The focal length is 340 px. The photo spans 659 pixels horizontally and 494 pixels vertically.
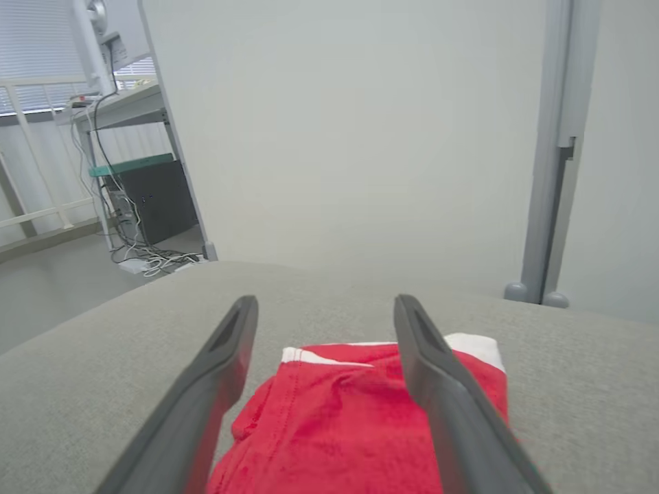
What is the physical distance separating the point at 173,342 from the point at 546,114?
24.74 inches

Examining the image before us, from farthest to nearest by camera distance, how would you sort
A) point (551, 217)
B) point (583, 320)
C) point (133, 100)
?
1. point (133, 100)
2. point (551, 217)
3. point (583, 320)

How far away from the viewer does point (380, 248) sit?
0.809 m

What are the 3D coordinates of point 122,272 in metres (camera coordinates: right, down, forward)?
(-1.180, 0.142, 1.882)

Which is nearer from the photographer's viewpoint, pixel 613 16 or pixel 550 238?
pixel 613 16

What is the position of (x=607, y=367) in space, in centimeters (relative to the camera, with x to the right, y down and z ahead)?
(21.8, 9.4, 25.8)

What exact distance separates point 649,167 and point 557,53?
0.698 ft

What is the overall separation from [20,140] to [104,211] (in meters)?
1.072

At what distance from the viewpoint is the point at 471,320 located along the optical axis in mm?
341

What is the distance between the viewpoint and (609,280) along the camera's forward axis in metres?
0.560

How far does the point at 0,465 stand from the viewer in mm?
239

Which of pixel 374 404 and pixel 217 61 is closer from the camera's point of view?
pixel 374 404

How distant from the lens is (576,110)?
51.9 cm

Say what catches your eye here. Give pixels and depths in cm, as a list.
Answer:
- garment (333, 425): 18.1 cm

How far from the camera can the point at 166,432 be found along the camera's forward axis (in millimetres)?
57

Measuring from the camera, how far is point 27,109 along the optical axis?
7.580 ft

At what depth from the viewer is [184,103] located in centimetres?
99.5

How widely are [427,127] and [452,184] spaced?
0.116m
